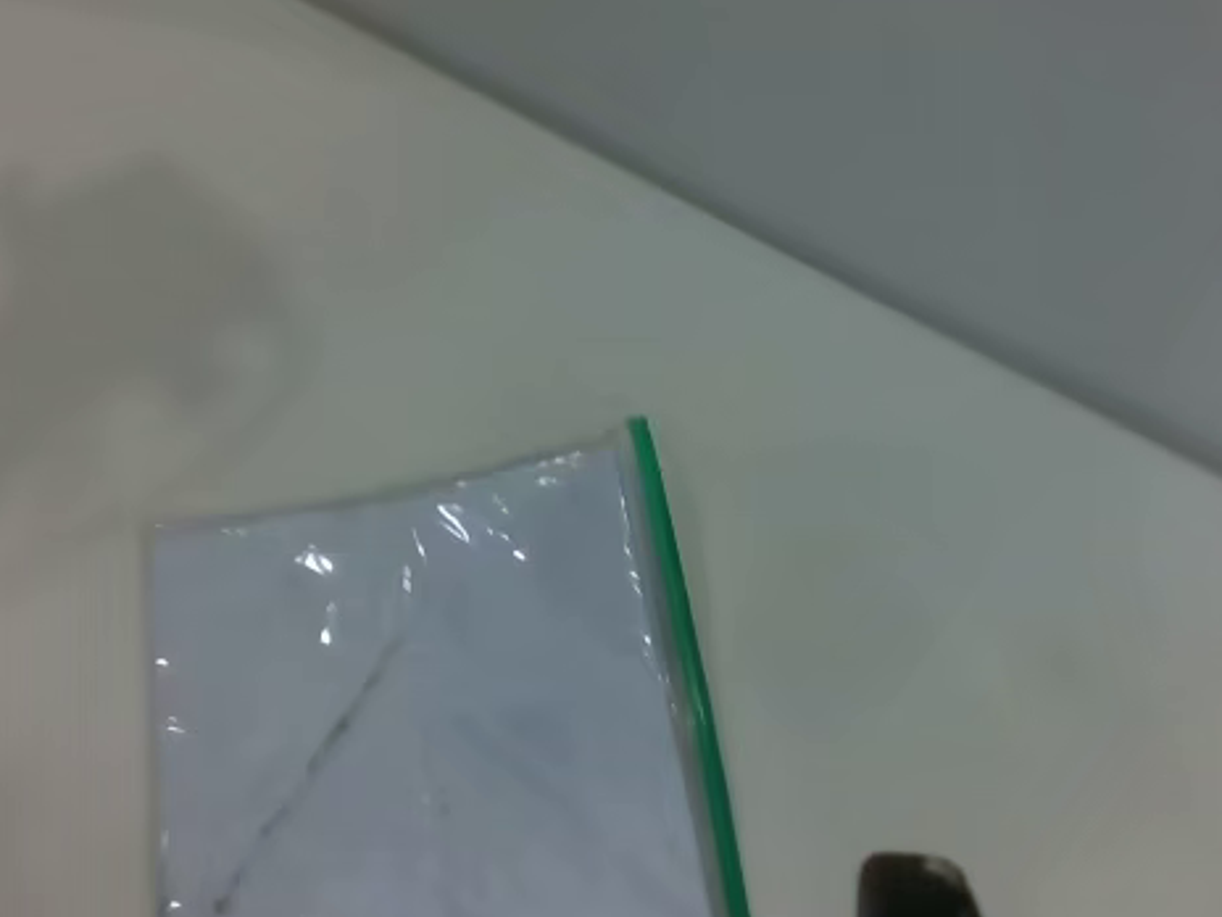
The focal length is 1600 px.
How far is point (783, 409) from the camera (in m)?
0.772
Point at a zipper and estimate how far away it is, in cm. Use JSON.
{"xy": [704, 776], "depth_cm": 67.7}
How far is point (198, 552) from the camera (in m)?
0.722
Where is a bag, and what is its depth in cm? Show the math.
Position in the image: (427, 802)
Edge pixels: (157, 809), (702, 792)
Size in pixels = sqrt((702 - 157)^2 + (809 - 792)^2) = 545 px
Physical size: about 22.5 cm
Depth = focal length * physical size / size in pixels = 1600 * 22.5 / 545 = 66.1 cm
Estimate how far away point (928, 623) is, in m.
0.719
